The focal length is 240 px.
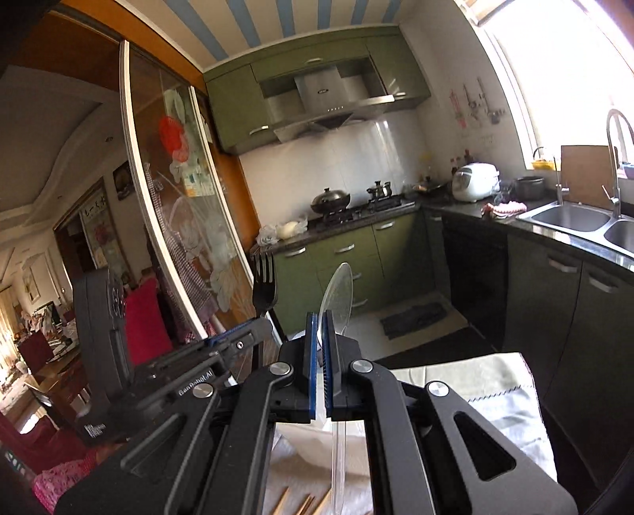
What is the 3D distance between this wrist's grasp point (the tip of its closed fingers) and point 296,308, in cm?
175.3

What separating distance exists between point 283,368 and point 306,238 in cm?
162.4

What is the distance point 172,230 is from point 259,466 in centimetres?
104.5

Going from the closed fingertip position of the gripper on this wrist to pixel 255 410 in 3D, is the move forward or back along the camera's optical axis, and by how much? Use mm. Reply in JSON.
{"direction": "back", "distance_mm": 71}

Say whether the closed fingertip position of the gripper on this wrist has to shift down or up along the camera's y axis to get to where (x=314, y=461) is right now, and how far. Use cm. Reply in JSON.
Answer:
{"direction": "down", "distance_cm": 26.7}

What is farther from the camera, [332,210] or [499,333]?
[332,210]

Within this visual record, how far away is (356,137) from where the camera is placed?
197.8 centimetres

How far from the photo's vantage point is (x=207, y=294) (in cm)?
105.7

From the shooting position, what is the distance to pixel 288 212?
7.080 ft

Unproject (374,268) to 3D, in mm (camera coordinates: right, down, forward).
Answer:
(434, 51, 1747)

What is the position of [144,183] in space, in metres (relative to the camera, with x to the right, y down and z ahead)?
(-0.637, -0.292, 0.716)

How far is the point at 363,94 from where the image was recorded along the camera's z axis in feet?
6.047

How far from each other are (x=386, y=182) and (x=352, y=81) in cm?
105.8

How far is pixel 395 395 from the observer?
0.062 meters

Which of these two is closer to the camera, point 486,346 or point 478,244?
point 478,244

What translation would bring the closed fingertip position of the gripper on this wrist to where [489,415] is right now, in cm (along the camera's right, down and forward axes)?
(27.7, 20.8, 12.6)

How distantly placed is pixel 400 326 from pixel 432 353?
395 mm

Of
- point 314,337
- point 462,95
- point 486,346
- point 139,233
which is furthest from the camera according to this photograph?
point 139,233

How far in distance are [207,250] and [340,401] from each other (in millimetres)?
1232

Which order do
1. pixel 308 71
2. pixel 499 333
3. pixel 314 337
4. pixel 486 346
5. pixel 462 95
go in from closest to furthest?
pixel 314 337 < pixel 499 333 < pixel 486 346 < pixel 462 95 < pixel 308 71

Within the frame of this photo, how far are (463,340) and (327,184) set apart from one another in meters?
1.652

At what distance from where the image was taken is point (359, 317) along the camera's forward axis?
1.879m

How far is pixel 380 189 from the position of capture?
71.70 inches

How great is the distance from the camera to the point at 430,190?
1.616 m

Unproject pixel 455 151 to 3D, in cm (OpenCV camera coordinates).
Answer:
(114.7, -89.8, 160.1)

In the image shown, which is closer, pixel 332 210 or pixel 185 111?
pixel 185 111

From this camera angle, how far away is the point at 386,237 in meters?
1.674
